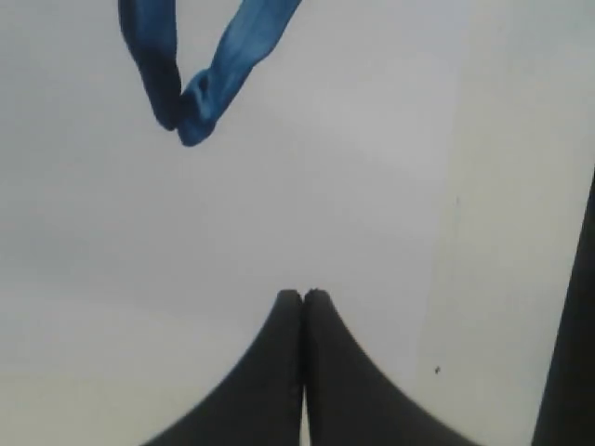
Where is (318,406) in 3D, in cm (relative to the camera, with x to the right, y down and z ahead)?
(0.3, 3.1, 7.0)

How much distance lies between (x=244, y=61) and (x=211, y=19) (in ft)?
0.067

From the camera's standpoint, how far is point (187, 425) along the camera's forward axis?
63 millimetres

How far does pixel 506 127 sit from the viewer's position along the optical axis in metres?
0.244

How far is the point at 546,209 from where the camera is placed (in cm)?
25.2

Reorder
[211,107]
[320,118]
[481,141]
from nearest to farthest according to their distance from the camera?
[211,107]
[320,118]
[481,141]

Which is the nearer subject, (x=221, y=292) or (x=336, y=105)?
(x=221, y=292)

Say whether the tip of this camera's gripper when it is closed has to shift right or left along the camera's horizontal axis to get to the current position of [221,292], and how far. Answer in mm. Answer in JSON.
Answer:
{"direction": "left", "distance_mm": 32}

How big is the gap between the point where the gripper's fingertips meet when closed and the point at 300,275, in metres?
0.079

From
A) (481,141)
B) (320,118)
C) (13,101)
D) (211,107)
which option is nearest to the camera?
(13,101)

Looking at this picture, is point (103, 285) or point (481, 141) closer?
point (103, 285)

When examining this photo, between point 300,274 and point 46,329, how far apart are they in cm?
9.7

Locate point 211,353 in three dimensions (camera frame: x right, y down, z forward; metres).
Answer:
(-0.034, 0.060, 0.182)

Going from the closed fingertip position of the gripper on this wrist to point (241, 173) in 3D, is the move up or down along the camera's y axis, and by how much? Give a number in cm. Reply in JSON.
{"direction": "up", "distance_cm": 4.4}

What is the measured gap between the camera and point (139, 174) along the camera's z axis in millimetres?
176

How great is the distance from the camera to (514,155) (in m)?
0.246

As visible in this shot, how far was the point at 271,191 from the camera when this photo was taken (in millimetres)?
195

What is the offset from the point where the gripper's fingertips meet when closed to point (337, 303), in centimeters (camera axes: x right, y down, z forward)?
(1.7, 1.4, 8.6)

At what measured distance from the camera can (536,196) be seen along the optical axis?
25.0 centimetres

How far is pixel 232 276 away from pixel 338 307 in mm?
51

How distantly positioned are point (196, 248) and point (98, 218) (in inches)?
1.49

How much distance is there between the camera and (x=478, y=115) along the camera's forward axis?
23.8 centimetres

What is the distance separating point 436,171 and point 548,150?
0.076 m

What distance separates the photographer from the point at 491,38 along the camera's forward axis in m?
0.243

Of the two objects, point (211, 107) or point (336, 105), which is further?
point (336, 105)

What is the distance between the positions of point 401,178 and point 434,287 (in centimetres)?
5.6

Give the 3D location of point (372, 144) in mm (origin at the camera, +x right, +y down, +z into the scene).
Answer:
(36, -27, 214)
